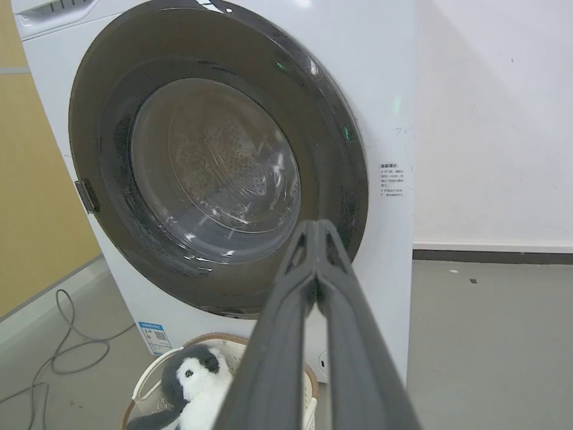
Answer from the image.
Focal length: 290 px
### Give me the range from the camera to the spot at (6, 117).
91.7 cm, roughly.

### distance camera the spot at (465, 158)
78.6 cm from the camera.

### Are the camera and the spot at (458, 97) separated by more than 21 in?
Yep.

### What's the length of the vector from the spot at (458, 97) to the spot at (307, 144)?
Best guess: 59.1 cm.

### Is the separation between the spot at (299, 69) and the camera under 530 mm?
Yep.

